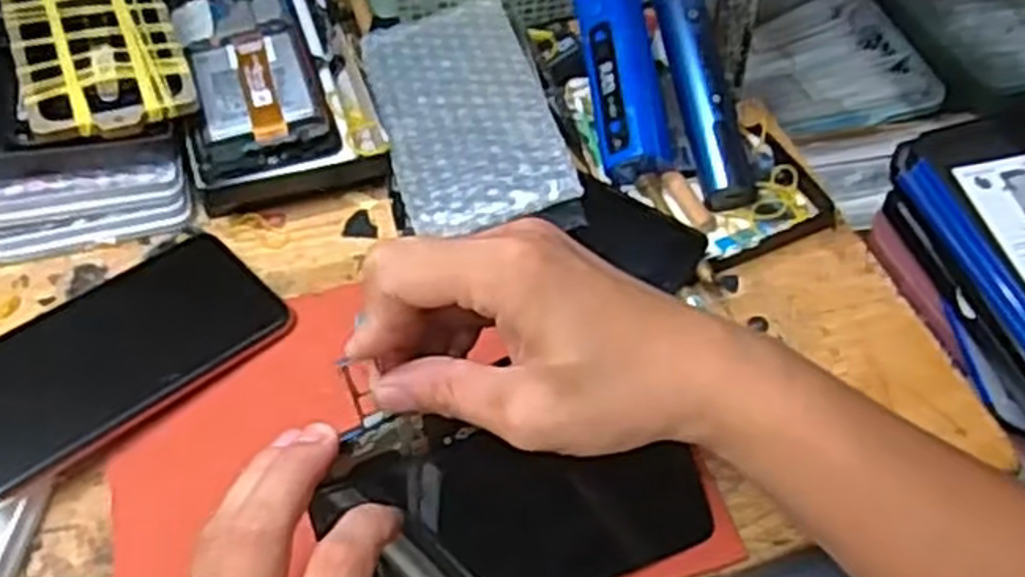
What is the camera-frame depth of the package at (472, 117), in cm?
55.8
